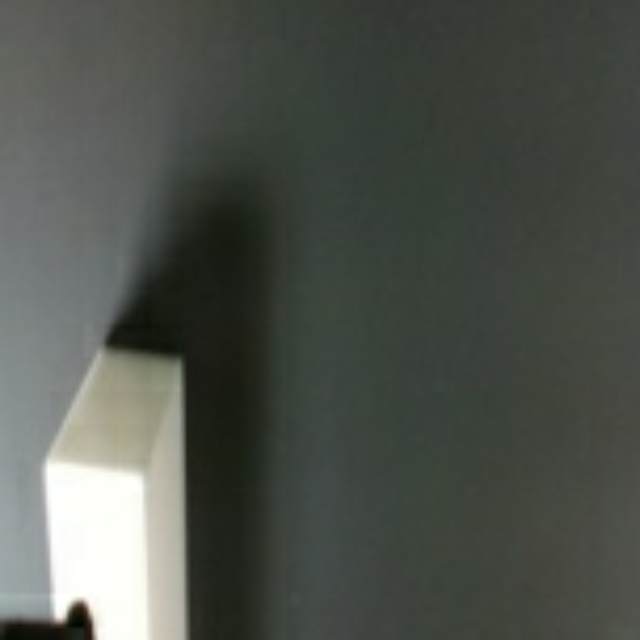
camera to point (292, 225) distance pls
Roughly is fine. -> 0.16 metres.
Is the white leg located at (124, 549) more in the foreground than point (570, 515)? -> Yes.
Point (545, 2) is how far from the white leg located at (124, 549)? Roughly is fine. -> 0.11 metres.
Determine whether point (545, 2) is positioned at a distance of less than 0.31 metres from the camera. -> Yes.
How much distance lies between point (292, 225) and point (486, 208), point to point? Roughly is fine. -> 0.04 metres.
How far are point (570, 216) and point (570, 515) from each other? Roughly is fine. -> 0.05 metres.
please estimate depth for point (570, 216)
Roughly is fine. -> 0.15 metres.
